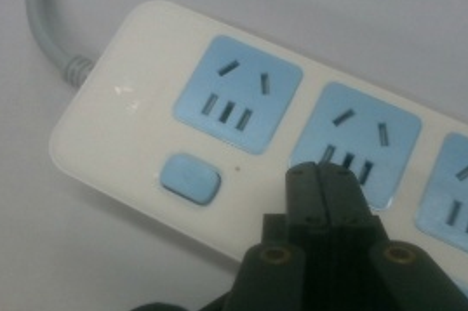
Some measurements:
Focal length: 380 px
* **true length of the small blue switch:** 0.02 metres
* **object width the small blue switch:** 0.01 metres
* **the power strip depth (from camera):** 0.12 metres
